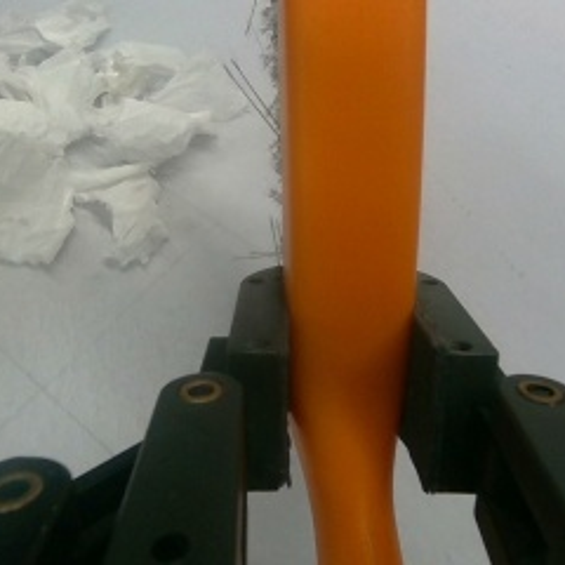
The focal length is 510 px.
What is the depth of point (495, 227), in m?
0.215
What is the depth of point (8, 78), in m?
0.262
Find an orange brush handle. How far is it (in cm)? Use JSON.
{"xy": [354, 41], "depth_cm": 7.6}
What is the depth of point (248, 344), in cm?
7.8
